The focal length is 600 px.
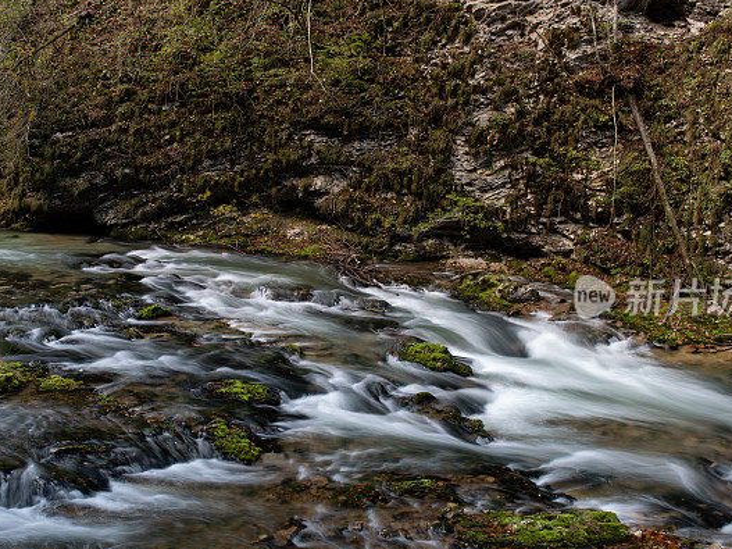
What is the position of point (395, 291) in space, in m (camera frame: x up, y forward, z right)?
(-0.25, 8.65, 0.41)

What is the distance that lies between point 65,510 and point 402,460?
7.32 ft

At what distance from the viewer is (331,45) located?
11.4 meters

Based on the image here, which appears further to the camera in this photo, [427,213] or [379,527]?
[427,213]

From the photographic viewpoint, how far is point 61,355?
5309 millimetres

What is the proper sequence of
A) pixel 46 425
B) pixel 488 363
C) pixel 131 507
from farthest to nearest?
pixel 488 363 > pixel 46 425 > pixel 131 507

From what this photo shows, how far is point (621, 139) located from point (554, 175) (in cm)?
108

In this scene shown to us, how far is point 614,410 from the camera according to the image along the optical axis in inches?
231

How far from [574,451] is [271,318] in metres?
3.73

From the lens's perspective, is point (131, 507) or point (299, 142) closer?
point (131, 507)

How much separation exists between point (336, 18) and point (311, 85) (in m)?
1.78

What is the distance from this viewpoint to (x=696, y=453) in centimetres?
498

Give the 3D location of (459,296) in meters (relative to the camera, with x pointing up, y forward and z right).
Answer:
(-0.32, 8.59, 1.31)

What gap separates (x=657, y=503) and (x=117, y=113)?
35.8ft

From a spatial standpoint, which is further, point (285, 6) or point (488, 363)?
point (285, 6)

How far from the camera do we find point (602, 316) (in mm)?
8017

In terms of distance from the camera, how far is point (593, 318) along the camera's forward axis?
7.94 m

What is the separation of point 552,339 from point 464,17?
6407mm

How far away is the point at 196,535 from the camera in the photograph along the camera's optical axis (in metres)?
3.14

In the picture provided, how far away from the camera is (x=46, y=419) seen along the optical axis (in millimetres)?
4039

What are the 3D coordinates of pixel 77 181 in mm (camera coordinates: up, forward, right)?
(1752, 10953, -5455)

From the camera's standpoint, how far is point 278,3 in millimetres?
11003

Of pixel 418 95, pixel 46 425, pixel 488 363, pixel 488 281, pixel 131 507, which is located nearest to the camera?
pixel 131 507
